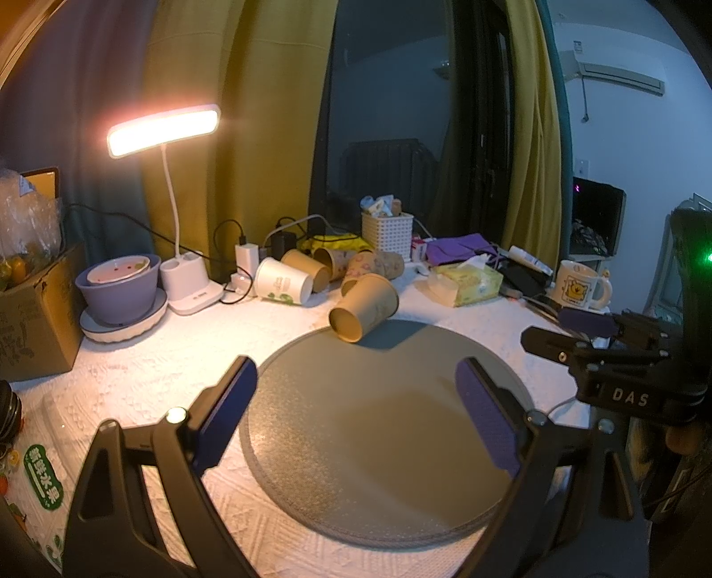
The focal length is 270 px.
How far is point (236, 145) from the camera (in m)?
0.413
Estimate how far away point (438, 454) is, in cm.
19.4
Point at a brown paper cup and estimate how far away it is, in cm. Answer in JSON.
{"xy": [364, 307], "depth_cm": 33.6}
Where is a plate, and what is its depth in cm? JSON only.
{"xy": [124, 331], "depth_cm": 28.1}
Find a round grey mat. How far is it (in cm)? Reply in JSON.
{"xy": [378, 444], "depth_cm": 20.7}
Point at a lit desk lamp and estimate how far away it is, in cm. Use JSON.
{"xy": [187, 289], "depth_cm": 41.3}
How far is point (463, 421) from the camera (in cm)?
22.6
